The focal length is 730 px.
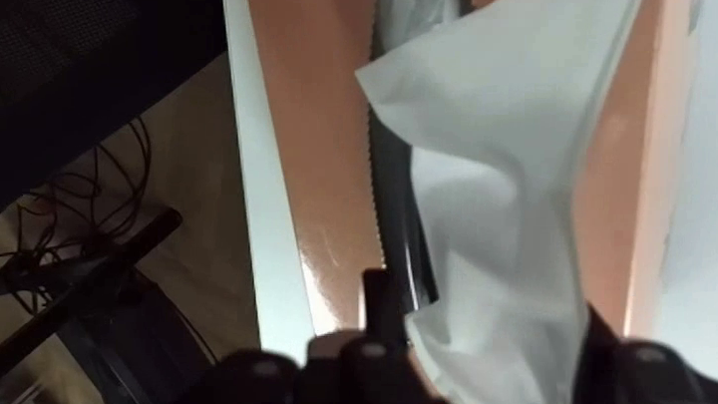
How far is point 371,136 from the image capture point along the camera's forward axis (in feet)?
0.71

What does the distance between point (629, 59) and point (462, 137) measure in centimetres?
5.1

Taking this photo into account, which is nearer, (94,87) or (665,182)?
(665,182)

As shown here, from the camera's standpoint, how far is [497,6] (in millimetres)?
155

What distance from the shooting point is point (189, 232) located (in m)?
1.70

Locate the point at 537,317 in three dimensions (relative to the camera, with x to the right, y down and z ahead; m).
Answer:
(0.035, 0.023, 0.145)

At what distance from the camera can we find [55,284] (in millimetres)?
1767

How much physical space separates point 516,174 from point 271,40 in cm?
10.5

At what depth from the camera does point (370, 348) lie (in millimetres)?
125

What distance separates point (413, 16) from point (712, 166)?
0.584 ft

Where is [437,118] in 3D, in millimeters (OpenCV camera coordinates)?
(17, -18, 158)

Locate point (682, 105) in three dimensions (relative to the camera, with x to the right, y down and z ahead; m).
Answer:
(0.105, -0.031, 0.243)

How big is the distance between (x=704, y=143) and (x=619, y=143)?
0.455ft

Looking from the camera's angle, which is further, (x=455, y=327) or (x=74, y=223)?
(x=74, y=223)

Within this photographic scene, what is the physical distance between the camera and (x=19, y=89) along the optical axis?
435mm

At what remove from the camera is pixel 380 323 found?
13.9 centimetres

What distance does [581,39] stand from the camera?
138 millimetres

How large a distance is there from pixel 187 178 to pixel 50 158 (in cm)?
118.4

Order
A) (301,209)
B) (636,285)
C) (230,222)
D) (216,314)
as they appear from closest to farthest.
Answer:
(636,285), (301,209), (230,222), (216,314)

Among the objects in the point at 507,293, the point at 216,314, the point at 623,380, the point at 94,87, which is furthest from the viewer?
the point at 216,314

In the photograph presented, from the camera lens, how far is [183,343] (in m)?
1.85

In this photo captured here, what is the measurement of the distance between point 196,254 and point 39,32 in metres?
1.32

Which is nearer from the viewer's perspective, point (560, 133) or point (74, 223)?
point (560, 133)
